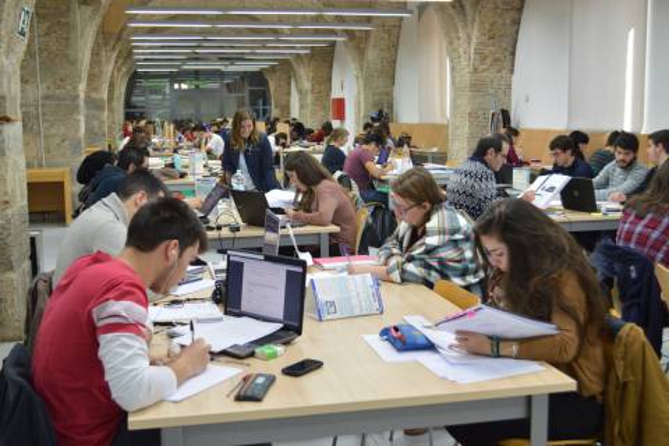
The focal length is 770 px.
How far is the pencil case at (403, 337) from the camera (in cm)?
278.7
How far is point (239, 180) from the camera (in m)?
7.414
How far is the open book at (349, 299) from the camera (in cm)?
328.5
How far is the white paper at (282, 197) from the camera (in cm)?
626.6
